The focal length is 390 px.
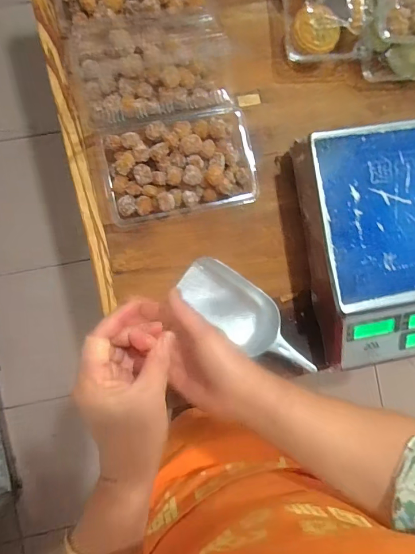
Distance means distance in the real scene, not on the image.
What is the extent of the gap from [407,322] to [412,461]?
11.17 inches

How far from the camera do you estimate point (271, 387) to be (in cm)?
32.7

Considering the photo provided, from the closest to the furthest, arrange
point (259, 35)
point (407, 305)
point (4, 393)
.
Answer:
point (407, 305)
point (259, 35)
point (4, 393)

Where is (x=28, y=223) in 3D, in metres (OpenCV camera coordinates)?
(-0.644, -0.191, 1.396)

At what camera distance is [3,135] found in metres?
1.328

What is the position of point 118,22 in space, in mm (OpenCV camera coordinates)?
(-120, -345, 526)

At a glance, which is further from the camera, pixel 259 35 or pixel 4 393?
pixel 4 393

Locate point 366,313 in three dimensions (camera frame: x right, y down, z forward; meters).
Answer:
(0.209, 0.049, 0.510)

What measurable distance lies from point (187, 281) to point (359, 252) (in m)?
0.236

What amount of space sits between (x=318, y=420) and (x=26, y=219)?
4.409 feet

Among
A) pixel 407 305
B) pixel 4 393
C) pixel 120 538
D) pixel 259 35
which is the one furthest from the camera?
pixel 4 393

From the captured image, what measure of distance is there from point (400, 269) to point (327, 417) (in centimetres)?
26.6

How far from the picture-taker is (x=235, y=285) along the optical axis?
0.568 m

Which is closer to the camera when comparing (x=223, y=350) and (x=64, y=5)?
(x=223, y=350)

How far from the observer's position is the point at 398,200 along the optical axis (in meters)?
0.497

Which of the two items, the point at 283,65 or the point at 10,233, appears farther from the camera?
the point at 10,233

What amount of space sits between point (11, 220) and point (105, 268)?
95.0 centimetres

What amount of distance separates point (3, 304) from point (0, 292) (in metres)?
0.040

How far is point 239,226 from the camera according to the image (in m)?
0.591

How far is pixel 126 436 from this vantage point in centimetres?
30.0

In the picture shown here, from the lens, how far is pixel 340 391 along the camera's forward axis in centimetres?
127.0

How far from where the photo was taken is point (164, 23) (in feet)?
1.738

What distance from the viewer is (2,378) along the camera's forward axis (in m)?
1.219
